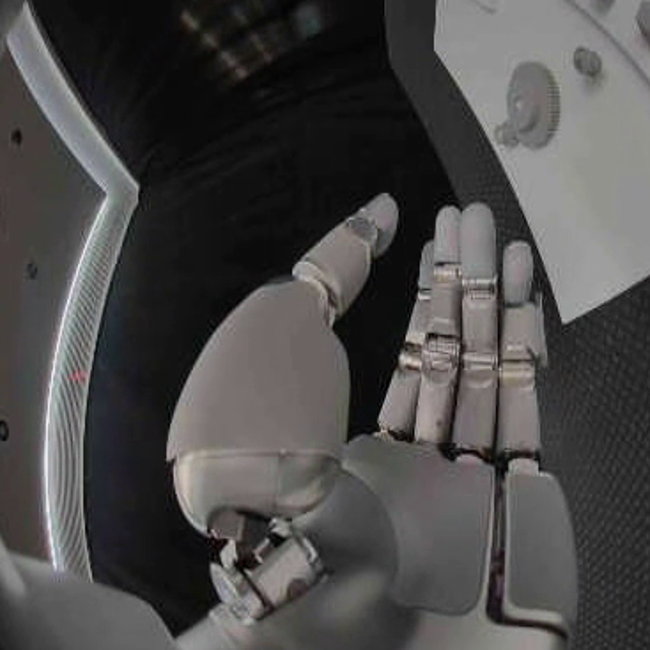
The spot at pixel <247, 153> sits 1.207 meters from the camera.
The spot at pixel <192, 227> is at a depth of 1.159 meters.
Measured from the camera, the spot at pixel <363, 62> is 1.173 meters away.
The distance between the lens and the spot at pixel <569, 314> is 0.140 meters.
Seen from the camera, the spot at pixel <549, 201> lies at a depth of 0.135 meters.
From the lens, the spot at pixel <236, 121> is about 1.331 meters away.
